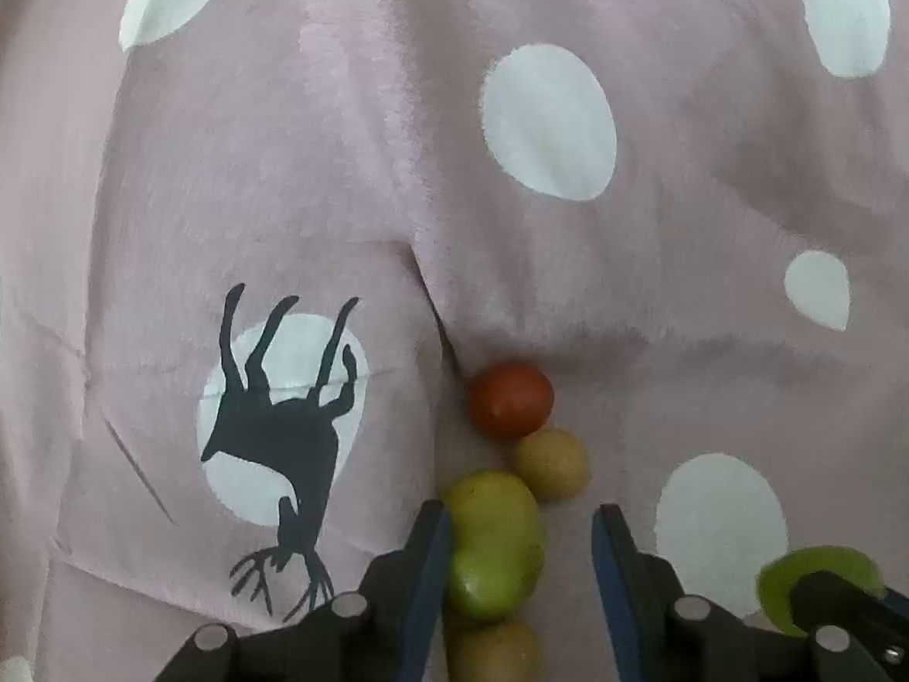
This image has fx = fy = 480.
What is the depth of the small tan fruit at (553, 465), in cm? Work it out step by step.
Real size ≈ 2.5 cm
Opposite edges: (532, 433), (574, 496)
Size in pixels = √((574 − 532)² + (496 − 433)²) = 76 px
Depth = focal length × real size / size in pixels = 480 × 2.5 / 76 = 15.8 cm
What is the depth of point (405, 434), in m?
0.128
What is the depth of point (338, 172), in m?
0.140
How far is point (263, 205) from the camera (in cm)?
13.7
